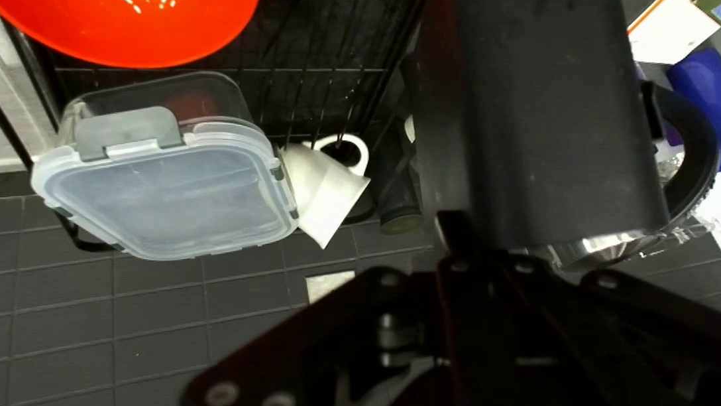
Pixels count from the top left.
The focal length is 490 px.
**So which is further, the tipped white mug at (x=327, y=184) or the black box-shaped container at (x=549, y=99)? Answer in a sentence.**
Looking at the tipped white mug at (x=327, y=184) and the black box-shaped container at (x=549, y=99), the one further back is the tipped white mug.

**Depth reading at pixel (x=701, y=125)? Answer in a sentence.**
The distance from the camera to pixel (x=701, y=125) comes out to 19.3 inches.

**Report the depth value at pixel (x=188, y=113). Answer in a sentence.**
The depth of pixel (x=188, y=113) is 12.2 inches.

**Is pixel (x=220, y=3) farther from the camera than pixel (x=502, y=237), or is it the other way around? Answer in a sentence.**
Comparing pixel (x=220, y=3) with pixel (x=502, y=237), the object at greater depth is pixel (x=220, y=3).

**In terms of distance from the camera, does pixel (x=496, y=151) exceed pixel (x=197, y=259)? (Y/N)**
N.

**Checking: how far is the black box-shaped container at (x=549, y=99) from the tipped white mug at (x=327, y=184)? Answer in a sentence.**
The tipped white mug at (x=327, y=184) lies at a distance from the black box-shaped container at (x=549, y=99) of about 15.0 inches.

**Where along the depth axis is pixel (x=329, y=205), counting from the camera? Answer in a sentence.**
From the viewpoint of this photo, pixel (x=329, y=205) is 19.5 inches away.

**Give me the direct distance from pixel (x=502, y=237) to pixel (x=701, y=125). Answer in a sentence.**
A string stretched from pixel (x=502, y=237) to pixel (x=701, y=125) would measure 19.4 inches.

